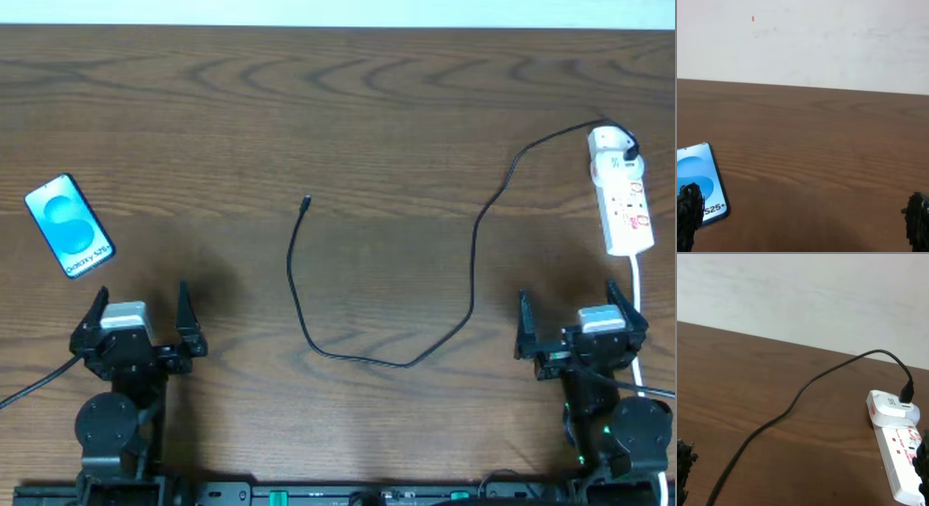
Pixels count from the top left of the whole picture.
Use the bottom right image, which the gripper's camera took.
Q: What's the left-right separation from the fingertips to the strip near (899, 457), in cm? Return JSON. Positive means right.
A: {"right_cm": 13.0}
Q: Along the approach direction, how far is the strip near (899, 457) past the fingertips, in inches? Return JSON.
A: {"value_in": 5.9}
